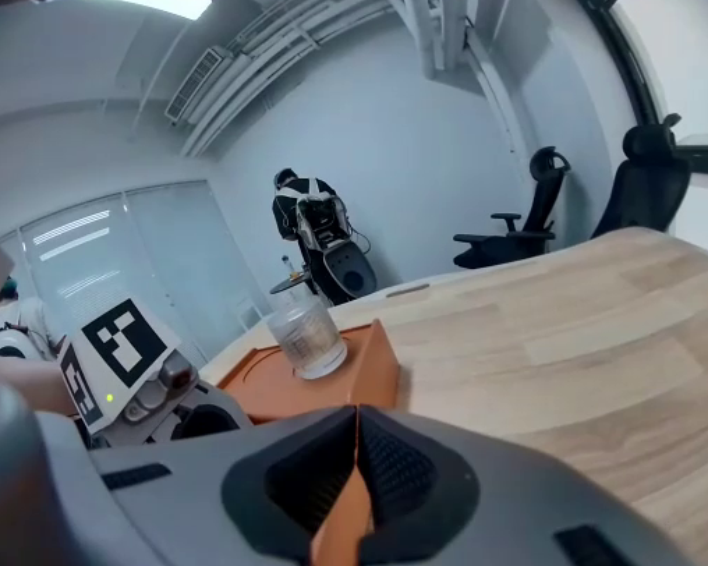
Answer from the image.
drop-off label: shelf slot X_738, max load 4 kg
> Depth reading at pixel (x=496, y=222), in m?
1.61m
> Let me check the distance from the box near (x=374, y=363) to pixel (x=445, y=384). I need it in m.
0.09m
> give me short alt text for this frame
Wrist view of a gripper at a workspace
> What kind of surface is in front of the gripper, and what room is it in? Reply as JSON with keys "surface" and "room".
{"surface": "light wood tabletop", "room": "indoor office or lab with white walls"}
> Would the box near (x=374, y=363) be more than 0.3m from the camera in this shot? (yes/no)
no
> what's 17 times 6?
102
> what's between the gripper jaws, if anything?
something orange
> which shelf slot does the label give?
X_738
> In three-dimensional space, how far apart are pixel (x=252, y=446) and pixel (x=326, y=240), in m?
1.52m
